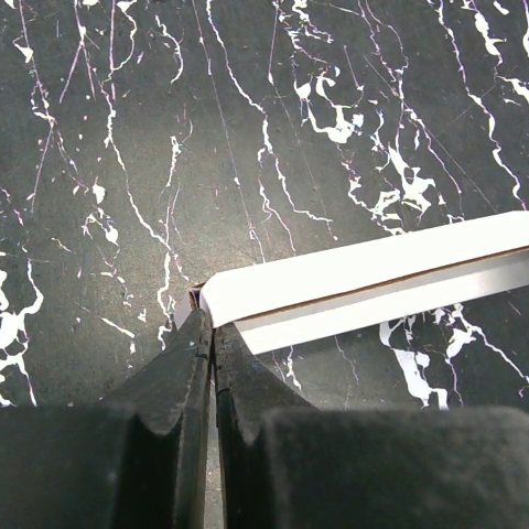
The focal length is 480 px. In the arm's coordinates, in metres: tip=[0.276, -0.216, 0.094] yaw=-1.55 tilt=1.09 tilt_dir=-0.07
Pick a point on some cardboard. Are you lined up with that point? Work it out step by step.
Cardboard: at (294, 300)
Where the gripper would land, going straight down: (185, 340)
Gap right in the picture ≈ 0.023 m
Gap up in the picture ≈ 0.007 m
Picture right, in the arm's axes = (cos(yaw), sin(yaw)) = (cos(-1.55), sin(-1.55)) = (0.021, -1.000)
Picture up, in the arm's axes = (-sin(yaw), cos(yaw)) = (1.000, 0.021)
Move = gap right * picture right + gap up * picture up = 0.023 * (0.021, -1.000) + 0.007 * (1.000, 0.021) = (0.007, -0.023) m
Goal = tip + move = (0.276, -0.216) + (0.007, -0.023) = (0.283, -0.239) m
Distance to move = sqrt(0.007^2 + (-0.023)^2) = 0.024 m
Lined up (within 0.02 m)? 0.024 >= 0.02, so no
